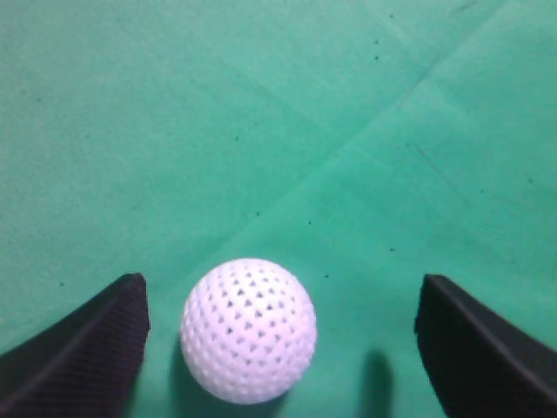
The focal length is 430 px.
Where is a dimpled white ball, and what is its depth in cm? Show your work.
Pixel: (248, 333)
Endpoints: (181, 331), (316, 331)
Size in the image = 316 - 181 = 135 px
Actual size: about 3.8 cm
Depth = focal length * actual size / size in the image = 430 * 3.8 / 135 = 12.1 cm
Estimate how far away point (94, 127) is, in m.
0.157
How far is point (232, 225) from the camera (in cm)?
15.8
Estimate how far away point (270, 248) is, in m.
0.159
